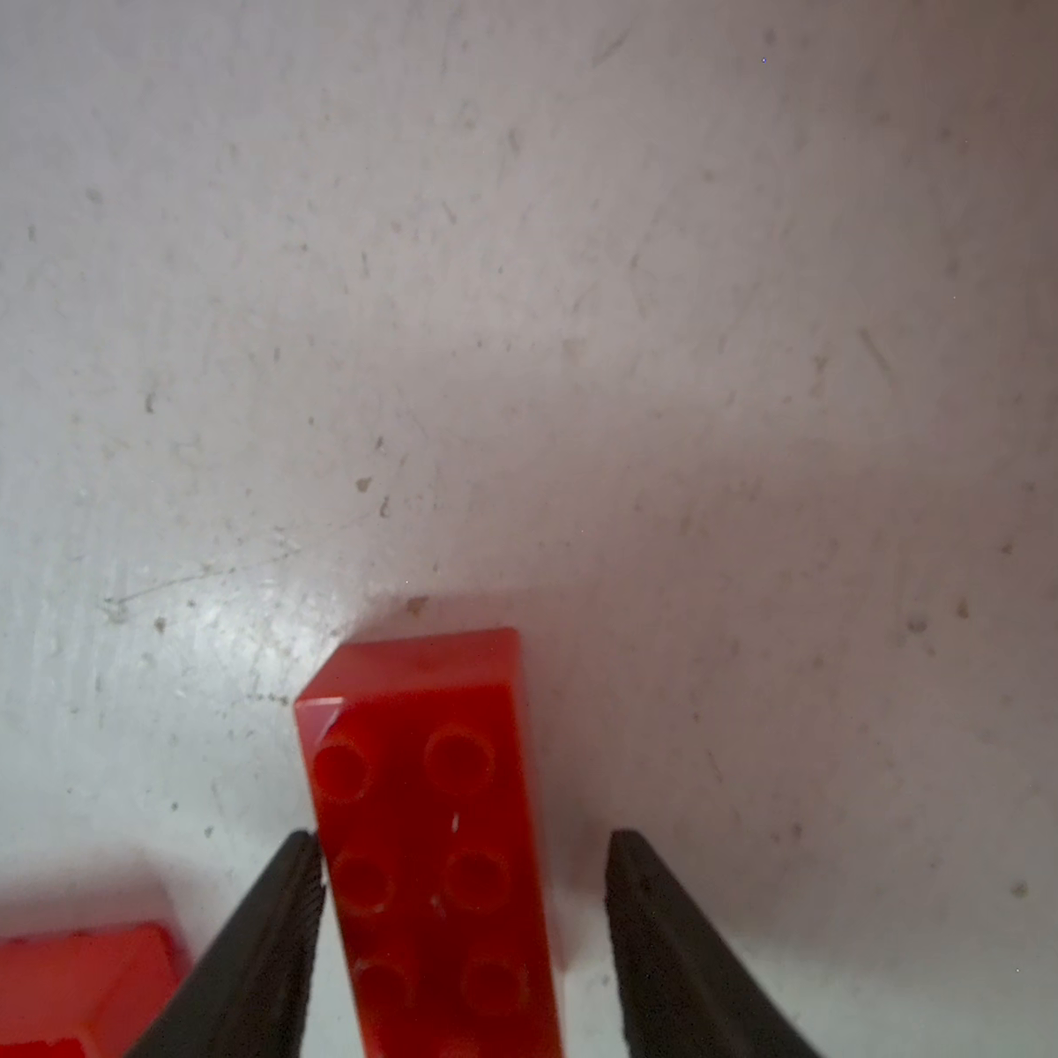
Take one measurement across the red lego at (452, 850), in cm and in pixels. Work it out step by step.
Physical size ≈ 2.9 cm
Edge pixels: (327, 863), (535, 842)
Size in the image = √((535 - 327)² + (863 - 842)²) = 209 px
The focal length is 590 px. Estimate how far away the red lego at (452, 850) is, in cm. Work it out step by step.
Depth = focal length × physical size / size in the image = 590 × 2.9 / 209 = 8.2 cm
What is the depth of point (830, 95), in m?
0.077
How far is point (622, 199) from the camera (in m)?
0.082
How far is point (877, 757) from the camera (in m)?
0.092
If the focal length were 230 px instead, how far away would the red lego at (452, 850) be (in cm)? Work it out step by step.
Depth = focal length × physical size / size in the image = 230 × 2.9 / 209 = 3.2 cm
